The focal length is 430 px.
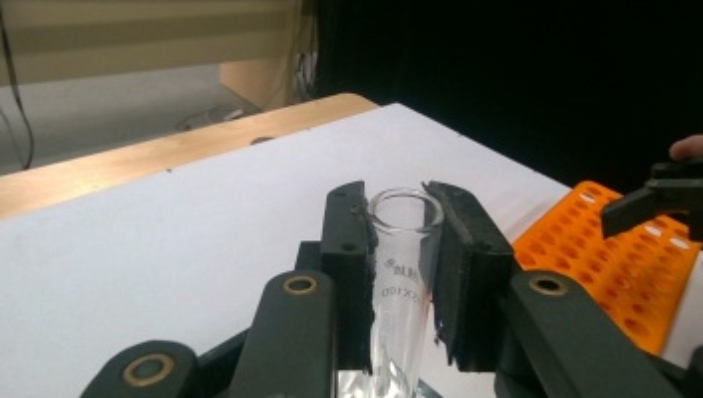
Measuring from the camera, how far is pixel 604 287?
1.110 feet

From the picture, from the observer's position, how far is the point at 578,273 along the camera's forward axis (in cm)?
34.9

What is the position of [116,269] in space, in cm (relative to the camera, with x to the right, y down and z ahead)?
(-18.4, 5.6, 33.5)

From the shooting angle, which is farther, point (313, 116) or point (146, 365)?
point (313, 116)

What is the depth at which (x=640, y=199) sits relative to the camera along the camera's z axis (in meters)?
0.290

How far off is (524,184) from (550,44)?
0.692 m

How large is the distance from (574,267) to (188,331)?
0.305 meters

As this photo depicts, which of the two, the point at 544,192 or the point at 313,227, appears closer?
the point at 313,227

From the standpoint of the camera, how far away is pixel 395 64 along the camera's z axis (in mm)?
1508

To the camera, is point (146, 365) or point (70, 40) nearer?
point (146, 365)

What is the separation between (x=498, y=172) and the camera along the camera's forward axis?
57.4 cm

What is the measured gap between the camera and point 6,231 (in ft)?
1.145

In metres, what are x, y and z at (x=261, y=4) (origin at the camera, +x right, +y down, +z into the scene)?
(-0.357, -0.775, 1.736)

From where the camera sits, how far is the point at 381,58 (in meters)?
1.535

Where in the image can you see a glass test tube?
(399, 303)

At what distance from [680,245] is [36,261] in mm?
568

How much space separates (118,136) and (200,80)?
2.322 feet

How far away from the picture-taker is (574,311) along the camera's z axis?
0.066m
